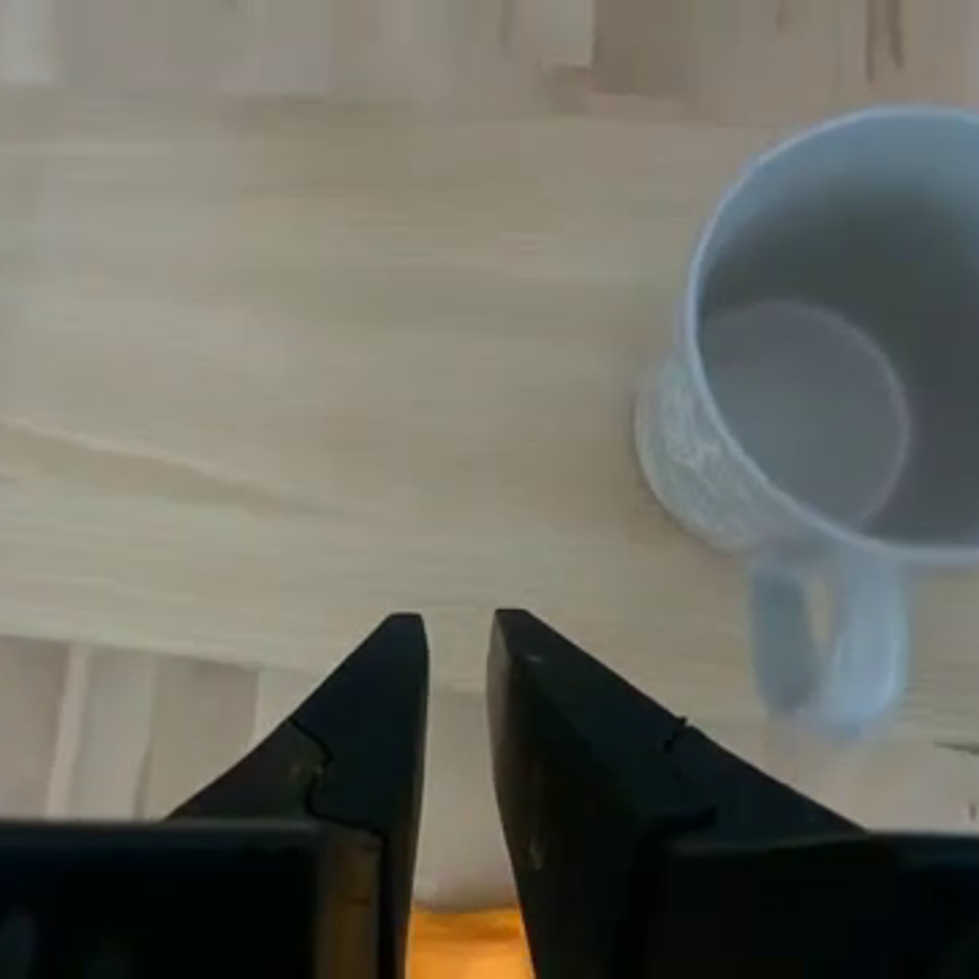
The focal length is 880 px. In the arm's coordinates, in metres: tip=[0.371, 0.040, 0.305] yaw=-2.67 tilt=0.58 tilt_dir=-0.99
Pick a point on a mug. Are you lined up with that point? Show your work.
Mug: pixel (906, 395)
Spot straight below the gripper: (450, 683)
Offset right in the picture ≈ 0.137 m
Offset up in the picture ≈ 0.083 m
Picture right, in the arm's axes = (cos(yaw), sin(yaw)) = (cos(-2.67), sin(-2.67)) = (-0.891, -0.454)
Picture up, in the arm's axes = (-sin(yaw), cos(yaw)) = (0.454, -0.891)
Move = offset right * picture right + offset up * picture up = 0.137 * (-0.891, -0.454) + 0.083 * (0.454, -0.891) = (-0.084, -0.136) m
Target = tip + move = (0.371, 0.040) + (-0.084, -0.136) = (0.287, -0.096) m
Length of the move = sqrt((-0.084)^2 + (-0.136)^2) = 0.160 m
Lined up (within 0.02 m)? 0.160 >= 0.02, so no
